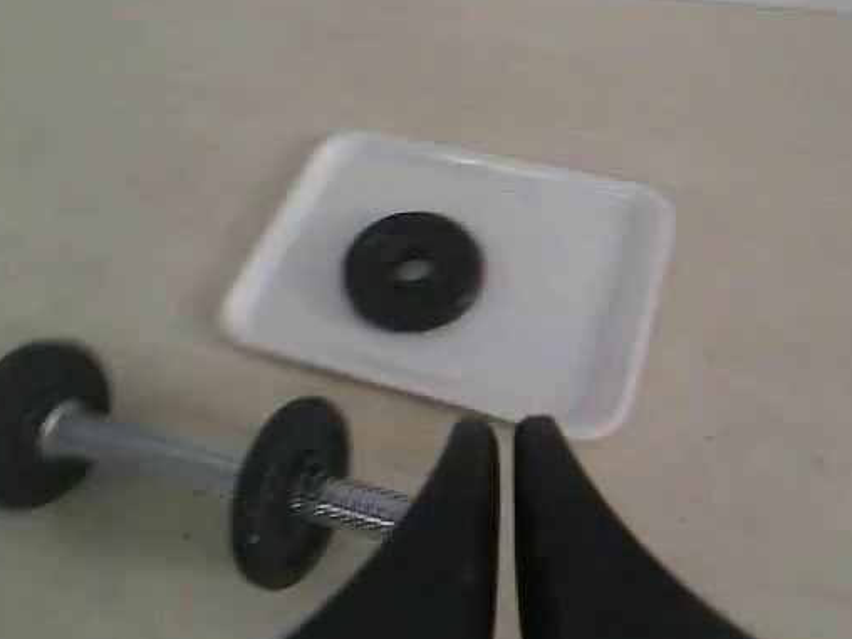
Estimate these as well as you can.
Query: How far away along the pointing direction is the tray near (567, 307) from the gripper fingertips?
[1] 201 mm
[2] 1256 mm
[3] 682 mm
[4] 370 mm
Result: [4]
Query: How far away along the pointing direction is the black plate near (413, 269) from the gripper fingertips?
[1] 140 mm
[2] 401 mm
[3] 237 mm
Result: [2]
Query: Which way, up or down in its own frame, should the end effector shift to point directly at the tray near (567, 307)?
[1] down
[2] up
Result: [1]
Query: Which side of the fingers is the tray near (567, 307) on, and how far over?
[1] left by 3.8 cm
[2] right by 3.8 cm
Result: [2]
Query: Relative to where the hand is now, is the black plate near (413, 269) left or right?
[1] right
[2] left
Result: [2]
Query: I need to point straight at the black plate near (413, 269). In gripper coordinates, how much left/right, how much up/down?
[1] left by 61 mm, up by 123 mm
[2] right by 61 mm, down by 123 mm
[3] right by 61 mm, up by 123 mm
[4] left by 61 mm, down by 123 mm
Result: [4]
